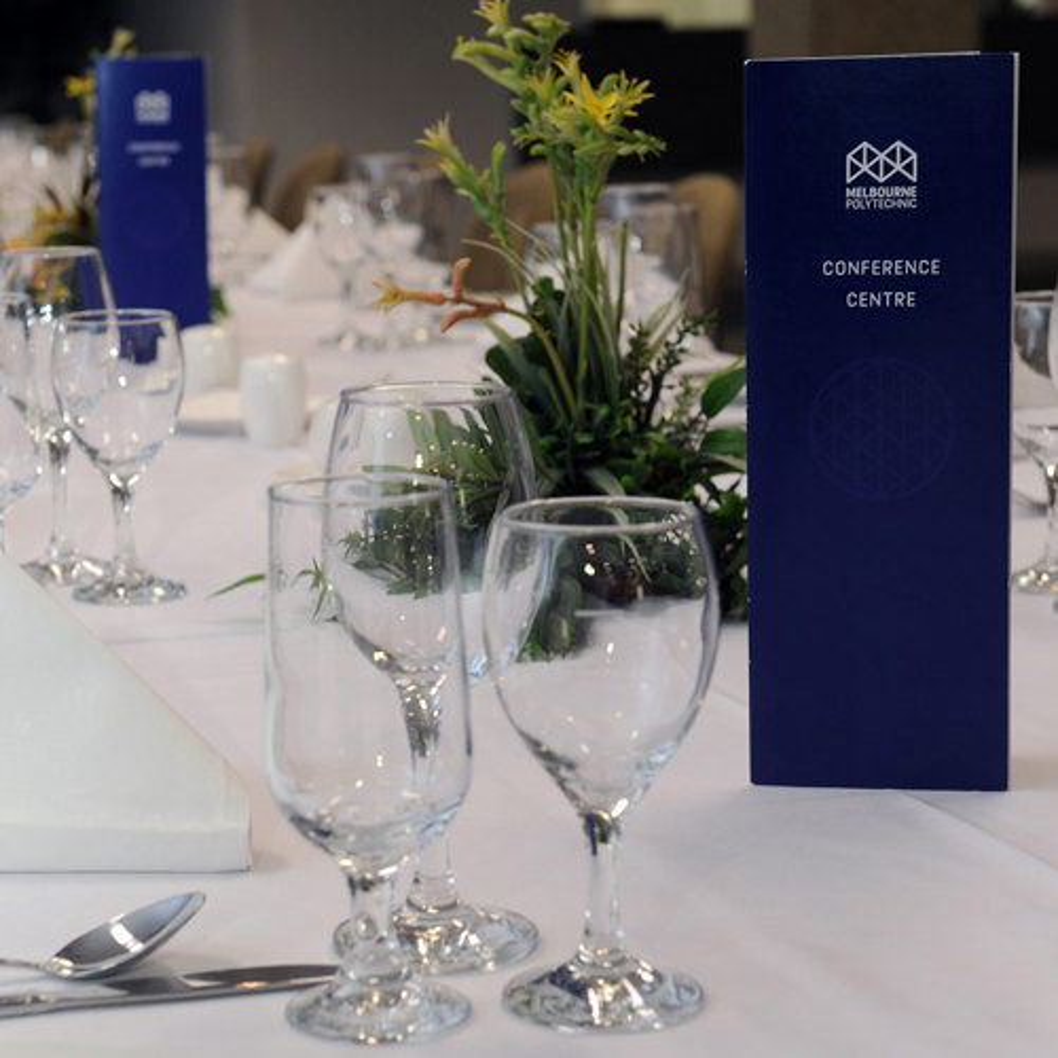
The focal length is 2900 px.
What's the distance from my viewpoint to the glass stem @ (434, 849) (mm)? 899 mm
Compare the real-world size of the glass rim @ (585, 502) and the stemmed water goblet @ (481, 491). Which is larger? the stemmed water goblet
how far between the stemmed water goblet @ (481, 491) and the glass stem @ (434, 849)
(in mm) 114 mm
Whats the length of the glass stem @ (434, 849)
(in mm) 73 mm
